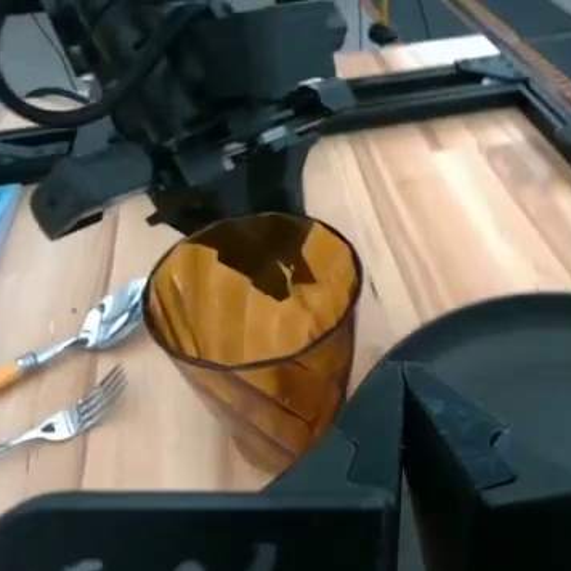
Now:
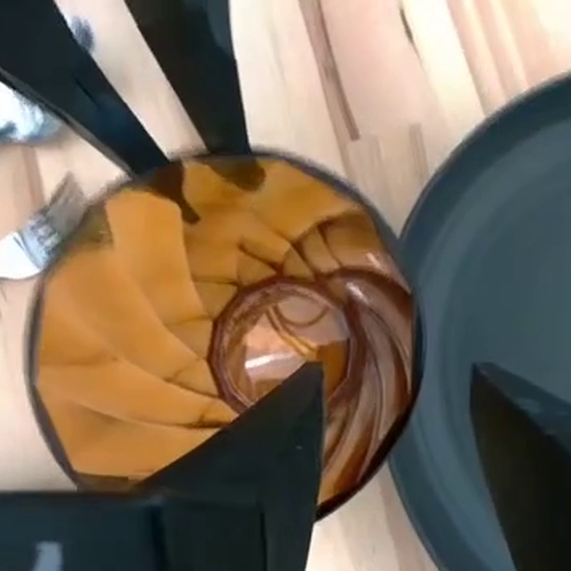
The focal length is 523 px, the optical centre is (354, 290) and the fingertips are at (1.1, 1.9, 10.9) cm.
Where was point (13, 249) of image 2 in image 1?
[58, 419]
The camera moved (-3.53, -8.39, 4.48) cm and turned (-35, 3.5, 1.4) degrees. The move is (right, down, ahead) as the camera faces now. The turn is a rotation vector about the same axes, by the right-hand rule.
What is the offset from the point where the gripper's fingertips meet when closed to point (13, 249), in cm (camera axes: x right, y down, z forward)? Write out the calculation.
Same point in image 1: (58, 419)
Lens distortion: small
Corrected for the turn = (58, 419) rotated by (35, -3.5, -1.4) degrees = (1, 95)
Parallax in y = 95 - 249 = -154 px
Pixels from centre = 95 - 290 = -195 px
Depth = (focal length × move down - pixels from centre × move ahead) / parallax = (523 × (-8.39) - (-195) × 4.48) / (-154) = (-4387.97 - (-873.6)) / (-154) = -3514.37 / (-154) = 22.8 cm
Right of the camera ≈ -15.0 cm
Down from the camera ≈ -1.8 cm
Offset = (right, down, depth) - fingertips = (-15.0, -1.8, 22.8) - (1.1, 1.9, 10.9) = (-16.1, -3.7, 11.9) cm
Between the fingers? no
